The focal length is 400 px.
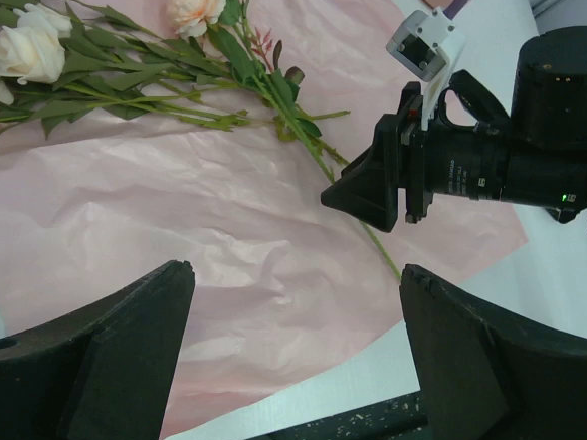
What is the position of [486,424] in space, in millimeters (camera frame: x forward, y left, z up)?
(79, -40, -42)

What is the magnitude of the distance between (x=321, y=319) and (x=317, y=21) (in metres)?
0.343

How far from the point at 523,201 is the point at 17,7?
1.340 ft

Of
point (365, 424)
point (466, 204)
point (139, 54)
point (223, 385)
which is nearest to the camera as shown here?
point (223, 385)

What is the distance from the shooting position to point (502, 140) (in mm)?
277

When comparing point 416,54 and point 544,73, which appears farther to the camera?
point 416,54

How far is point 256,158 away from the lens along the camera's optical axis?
1.301ft

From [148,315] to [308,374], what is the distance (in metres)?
0.279

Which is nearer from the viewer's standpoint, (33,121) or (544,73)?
(544,73)

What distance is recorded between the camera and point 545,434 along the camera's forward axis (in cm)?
6.4

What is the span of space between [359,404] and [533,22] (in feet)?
2.813

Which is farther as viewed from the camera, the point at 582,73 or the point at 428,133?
the point at 428,133

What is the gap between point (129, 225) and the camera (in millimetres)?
315

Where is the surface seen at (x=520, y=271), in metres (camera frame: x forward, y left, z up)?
(0.559, -0.329, -0.075)

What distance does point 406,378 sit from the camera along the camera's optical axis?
16.39 inches

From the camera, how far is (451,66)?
26.1 centimetres

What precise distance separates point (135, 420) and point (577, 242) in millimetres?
774

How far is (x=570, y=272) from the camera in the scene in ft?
2.051

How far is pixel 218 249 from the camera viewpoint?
1.133ft

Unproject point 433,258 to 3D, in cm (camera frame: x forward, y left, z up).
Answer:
(46.2, -16.6, -4.6)

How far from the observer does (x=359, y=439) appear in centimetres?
38.3

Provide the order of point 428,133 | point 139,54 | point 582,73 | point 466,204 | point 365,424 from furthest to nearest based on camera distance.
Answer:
point 466,204
point 365,424
point 139,54
point 428,133
point 582,73

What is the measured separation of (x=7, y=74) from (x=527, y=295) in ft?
2.076
